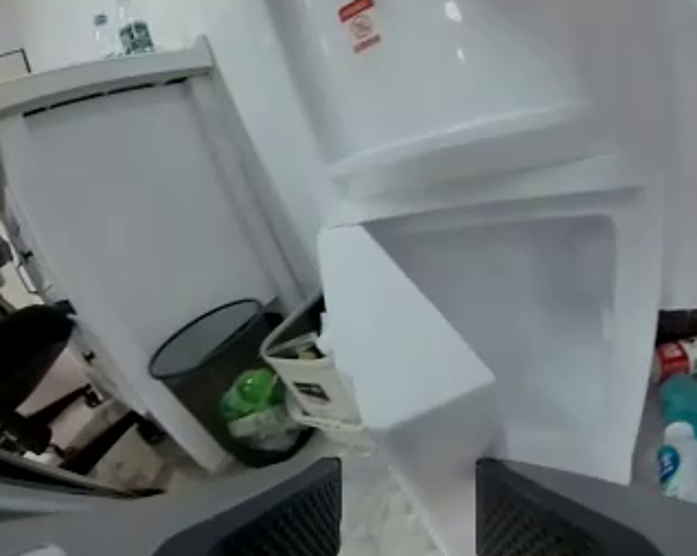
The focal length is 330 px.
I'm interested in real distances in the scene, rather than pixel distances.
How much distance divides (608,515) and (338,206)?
0.285 metres

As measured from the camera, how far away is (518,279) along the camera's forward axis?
1.355 feet

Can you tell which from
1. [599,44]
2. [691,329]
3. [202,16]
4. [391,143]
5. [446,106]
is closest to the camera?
[599,44]

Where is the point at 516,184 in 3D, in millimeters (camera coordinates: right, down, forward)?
(106, -61, 191)

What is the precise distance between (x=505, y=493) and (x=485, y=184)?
18.4 centimetres

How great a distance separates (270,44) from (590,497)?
34.9cm

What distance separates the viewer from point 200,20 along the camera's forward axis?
1.922ft

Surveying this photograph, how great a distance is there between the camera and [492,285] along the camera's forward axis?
44.1 centimetres

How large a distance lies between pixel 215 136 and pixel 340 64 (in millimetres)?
529

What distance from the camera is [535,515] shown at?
0.203 feet

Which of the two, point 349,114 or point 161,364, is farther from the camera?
point 161,364

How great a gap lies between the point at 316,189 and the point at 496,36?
194mm

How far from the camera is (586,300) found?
1.186 ft

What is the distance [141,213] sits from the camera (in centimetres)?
58.7

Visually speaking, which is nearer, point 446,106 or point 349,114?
point 446,106

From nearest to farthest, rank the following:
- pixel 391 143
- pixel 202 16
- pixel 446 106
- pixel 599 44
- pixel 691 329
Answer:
pixel 599 44, pixel 446 106, pixel 391 143, pixel 691 329, pixel 202 16

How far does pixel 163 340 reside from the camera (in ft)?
2.011

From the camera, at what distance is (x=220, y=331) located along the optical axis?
70.3 centimetres

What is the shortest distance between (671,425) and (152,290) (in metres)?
0.864

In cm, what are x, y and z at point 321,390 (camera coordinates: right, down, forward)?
(-4.3, 16.6, 47.7)

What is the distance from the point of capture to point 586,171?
16.3 centimetres

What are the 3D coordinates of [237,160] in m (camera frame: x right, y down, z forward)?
(-0.250, -0.260, 0.721)
